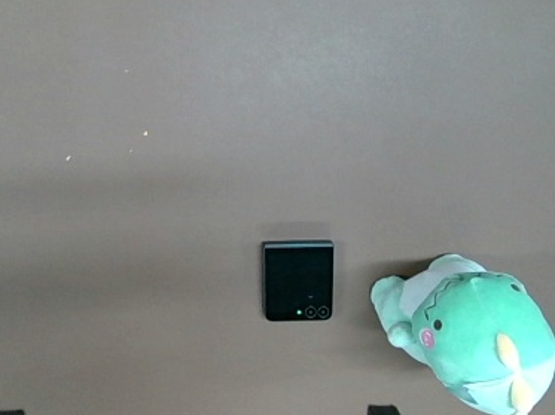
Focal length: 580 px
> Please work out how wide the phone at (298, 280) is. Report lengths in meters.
0.071 m wide.
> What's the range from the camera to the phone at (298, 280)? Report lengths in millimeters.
The camera is 586 mm from the phone at (298, 280).
